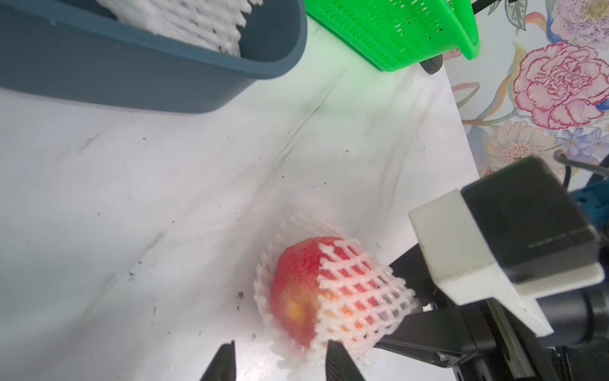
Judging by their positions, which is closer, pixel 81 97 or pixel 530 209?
pixel 530 209

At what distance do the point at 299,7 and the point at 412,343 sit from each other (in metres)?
0.178

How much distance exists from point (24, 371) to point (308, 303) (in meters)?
0.107

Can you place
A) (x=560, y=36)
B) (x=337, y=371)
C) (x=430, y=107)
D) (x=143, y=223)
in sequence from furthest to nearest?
(x=560, y=36) → (x=430, y=107) → (x=143, y=223) → (x=337, y=371)

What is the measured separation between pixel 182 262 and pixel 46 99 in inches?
3.47

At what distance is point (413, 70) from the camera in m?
0.477

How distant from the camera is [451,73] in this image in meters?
0.693

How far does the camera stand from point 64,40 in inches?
2.99

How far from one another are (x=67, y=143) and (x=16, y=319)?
2.59 inches

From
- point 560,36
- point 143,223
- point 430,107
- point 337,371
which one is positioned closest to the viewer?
point 337,371

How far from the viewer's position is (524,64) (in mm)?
613

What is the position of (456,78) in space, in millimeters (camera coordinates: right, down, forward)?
(350, -242, 687)

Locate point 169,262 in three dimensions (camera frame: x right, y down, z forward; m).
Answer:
(-0.066, 0.033, 0.131)

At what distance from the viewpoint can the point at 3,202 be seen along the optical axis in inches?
3.70

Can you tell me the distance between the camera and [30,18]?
65 mm

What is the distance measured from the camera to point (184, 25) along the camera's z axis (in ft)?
0.402

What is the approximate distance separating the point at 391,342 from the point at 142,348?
12.6cm

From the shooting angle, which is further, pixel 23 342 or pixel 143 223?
pixel 143 223

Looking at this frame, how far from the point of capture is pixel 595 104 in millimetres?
558

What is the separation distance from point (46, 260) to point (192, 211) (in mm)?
62

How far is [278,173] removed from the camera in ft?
0.649

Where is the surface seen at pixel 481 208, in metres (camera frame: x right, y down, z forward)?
(0.058, 0.006, 0.098)
